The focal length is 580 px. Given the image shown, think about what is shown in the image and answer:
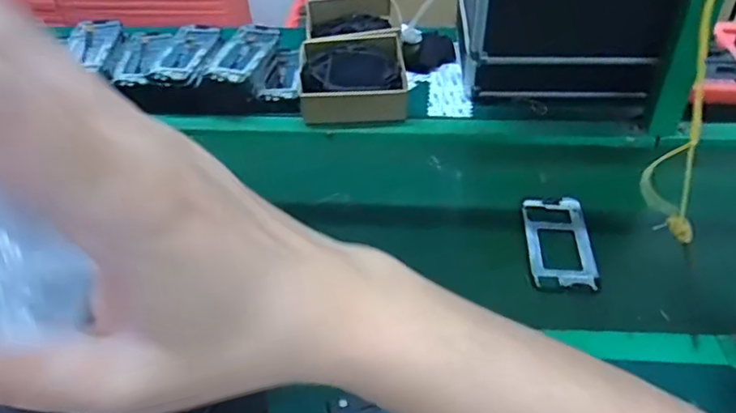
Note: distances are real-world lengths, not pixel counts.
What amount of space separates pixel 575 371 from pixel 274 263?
134 mm

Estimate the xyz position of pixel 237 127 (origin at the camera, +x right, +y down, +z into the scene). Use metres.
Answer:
(-0.206, -0.124, 0.912)

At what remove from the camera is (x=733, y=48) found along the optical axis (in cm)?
94.8

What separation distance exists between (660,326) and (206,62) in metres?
0.752

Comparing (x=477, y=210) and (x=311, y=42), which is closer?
(x=477, y=210)

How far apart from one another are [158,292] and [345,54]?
0.851 metres

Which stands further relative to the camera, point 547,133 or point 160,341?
point 547,133

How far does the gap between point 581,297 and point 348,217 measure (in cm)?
33.0

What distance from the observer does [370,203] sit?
832 millimetres

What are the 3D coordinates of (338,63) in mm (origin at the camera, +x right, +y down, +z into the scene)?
(-48, -232, 943)

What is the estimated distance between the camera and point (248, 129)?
0.911 metres

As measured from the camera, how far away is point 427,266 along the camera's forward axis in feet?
2.380

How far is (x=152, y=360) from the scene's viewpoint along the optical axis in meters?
0.161

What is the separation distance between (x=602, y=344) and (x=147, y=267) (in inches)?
21.65

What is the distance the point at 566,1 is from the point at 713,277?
42.8 centimetres

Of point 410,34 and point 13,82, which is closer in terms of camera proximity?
point 13,82

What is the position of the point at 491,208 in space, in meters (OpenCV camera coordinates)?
(0.167, 0.003, 0.784)

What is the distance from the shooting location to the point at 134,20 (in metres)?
2.138

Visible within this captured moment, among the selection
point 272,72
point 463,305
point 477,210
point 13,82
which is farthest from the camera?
point 272,72

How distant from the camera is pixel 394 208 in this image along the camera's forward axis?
823mm

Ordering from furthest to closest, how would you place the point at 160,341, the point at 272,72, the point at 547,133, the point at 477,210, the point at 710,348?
the point at 272,72, the point at 547,133, the point at 477,210, the point at 710,348, the point at 160,341

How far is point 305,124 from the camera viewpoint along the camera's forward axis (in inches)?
36.23

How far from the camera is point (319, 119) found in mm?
913
